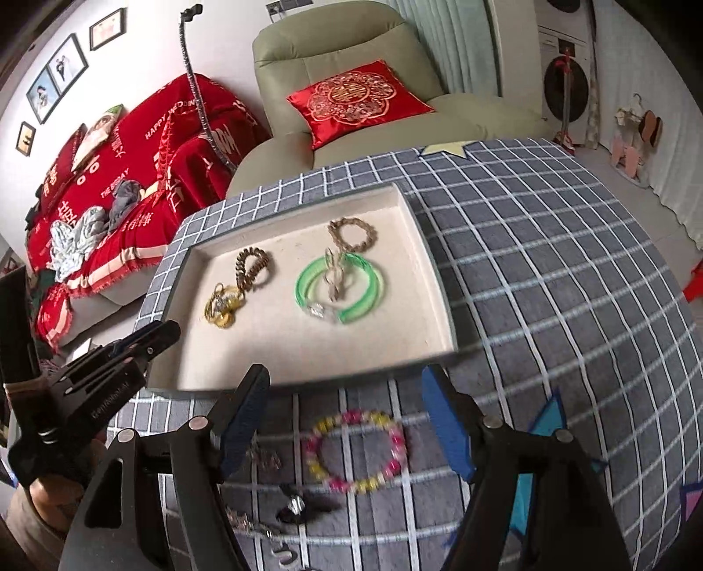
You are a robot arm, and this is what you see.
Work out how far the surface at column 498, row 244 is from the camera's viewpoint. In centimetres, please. Approx. 23.7 cm
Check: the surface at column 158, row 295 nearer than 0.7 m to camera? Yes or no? Yes
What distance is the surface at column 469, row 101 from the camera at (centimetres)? Approx. 65.3 cm
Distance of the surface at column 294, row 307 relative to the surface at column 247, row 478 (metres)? Approx. 0.162 m
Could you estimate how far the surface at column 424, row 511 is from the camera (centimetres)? Approx. 13.3 cm
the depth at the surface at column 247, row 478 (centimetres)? Approx. 17.3 cm
